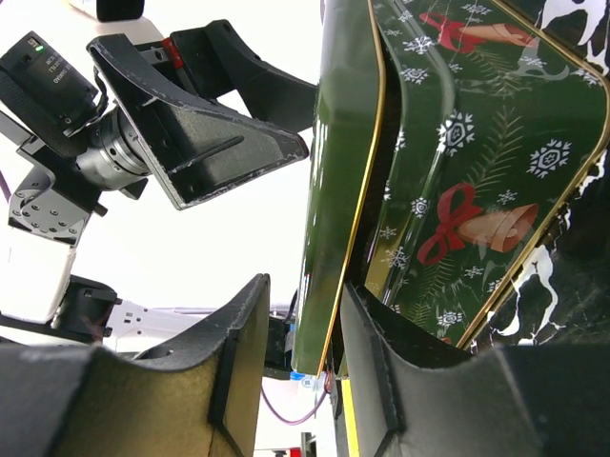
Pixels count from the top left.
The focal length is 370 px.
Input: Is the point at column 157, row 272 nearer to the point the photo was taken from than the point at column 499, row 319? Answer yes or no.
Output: no
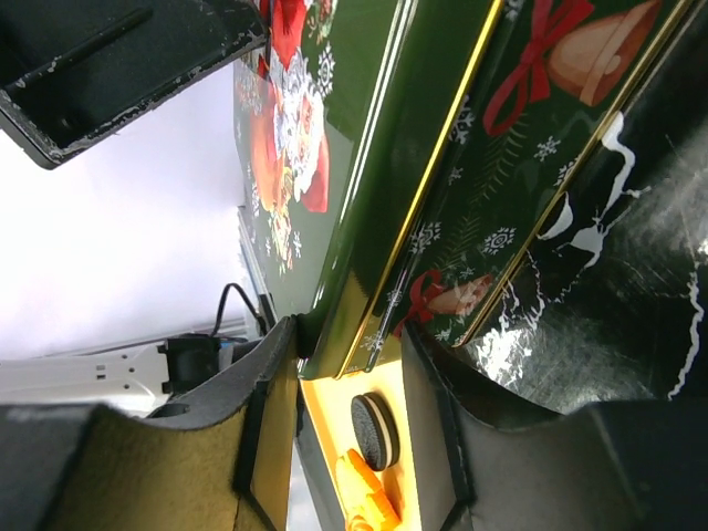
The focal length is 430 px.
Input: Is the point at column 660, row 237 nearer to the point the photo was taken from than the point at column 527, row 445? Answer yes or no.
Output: no
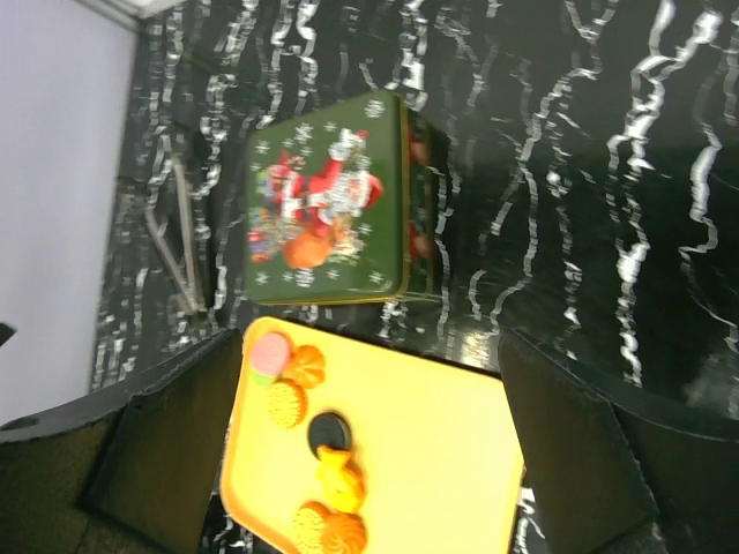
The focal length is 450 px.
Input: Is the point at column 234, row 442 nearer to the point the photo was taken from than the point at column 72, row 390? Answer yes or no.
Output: yes
